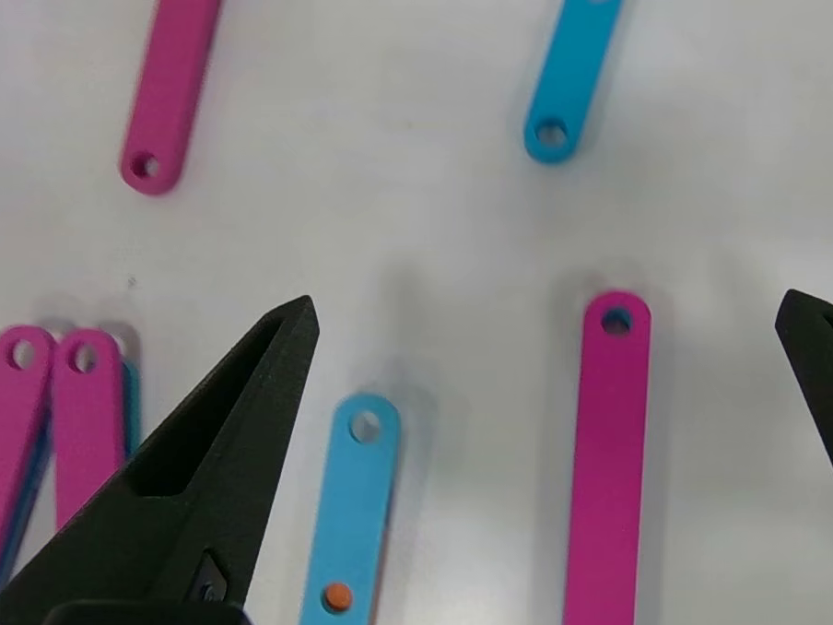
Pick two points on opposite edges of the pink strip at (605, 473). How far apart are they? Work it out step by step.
Real span ≈ 1.9 cm
Edge pixels: (573, 471), (642, 476)
Span in pixels = √((642 - 573)² + (476 - 471)²) = 69 px
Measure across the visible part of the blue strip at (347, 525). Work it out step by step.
Real span ≈ 2.0 cm
Edge pixels: (317, 520), (384, 532)
Span in pixels = √((384 - 317)² + (532 - 520)²) = 68 px
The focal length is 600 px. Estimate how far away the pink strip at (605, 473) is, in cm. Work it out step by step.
Distance from the camera = focal length · real span / span in pixels = 600 · 1.9 / 69 = 16.5 cm
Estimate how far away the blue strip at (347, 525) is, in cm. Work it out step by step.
Distance from the camera = focal length · real span / span in pixels = 600 · 2.0 / 68 = 17.6 cm
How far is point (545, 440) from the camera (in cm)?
18.3
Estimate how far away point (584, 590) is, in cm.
16.6
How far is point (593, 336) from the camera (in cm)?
17.3
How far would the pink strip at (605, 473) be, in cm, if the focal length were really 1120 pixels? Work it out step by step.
Distance from the camera = focal length · real span / span in pixels = 1120 · 1.9 / 69 = 30.8 cm
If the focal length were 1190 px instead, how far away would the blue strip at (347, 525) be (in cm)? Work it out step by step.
Distance from the camera = focal length · real span / span in pixels = 1190 · 2.0 / 68 = 35.0 cm
